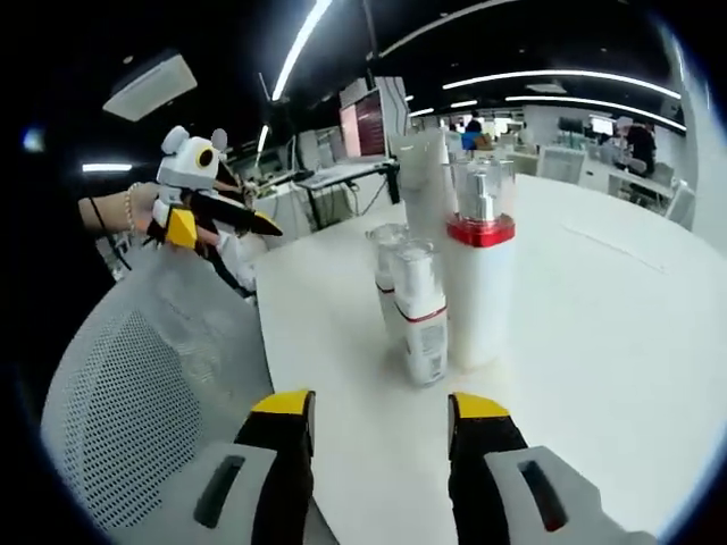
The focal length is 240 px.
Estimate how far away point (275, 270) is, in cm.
45.7
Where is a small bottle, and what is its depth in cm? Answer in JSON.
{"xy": [415, 260], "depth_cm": 13.5}
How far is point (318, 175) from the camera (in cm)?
77.4
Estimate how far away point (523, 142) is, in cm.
388.3
